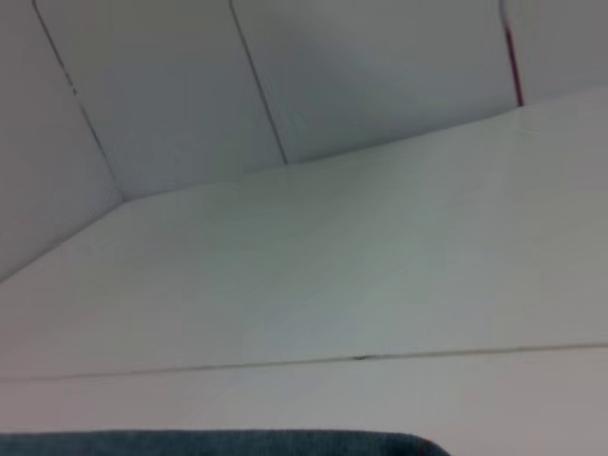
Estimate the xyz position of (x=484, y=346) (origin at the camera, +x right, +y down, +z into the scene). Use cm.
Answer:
(11.3, 7.6, 37.7)

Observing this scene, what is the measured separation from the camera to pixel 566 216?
0.513m

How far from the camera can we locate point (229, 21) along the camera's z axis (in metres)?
0.931

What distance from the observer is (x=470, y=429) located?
1.024 feet

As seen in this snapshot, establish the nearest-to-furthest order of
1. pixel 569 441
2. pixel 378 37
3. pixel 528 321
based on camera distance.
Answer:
1. pixel 569 441
2. pixel 528 321
3. pixel 378 37

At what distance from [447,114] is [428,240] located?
0.406m

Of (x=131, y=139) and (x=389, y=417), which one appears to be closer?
(x=389, y=417)

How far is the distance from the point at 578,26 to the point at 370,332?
1.947 ft

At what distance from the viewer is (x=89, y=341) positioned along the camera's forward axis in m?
0.609

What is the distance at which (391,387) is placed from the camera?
368mm

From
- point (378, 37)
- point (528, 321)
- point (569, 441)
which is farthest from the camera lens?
point (378, 37)

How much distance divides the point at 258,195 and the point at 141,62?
1.080 ft

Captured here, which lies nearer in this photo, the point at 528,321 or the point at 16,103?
the point at 528,321

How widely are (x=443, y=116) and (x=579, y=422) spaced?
2.211 ft

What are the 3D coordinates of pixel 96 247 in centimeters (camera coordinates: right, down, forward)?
(-34.6, 2.9, 93.8)

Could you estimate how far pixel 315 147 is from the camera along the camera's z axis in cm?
98.6

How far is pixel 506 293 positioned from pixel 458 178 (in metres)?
0.289

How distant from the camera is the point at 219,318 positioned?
548mm

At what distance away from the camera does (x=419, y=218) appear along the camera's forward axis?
615 mm

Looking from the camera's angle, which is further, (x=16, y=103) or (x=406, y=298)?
(x=16, y=103)

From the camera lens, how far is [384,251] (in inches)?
22.37

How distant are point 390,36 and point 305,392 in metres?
0.635

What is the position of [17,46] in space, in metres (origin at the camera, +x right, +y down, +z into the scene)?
(-0.492, -0.309, 0.976)
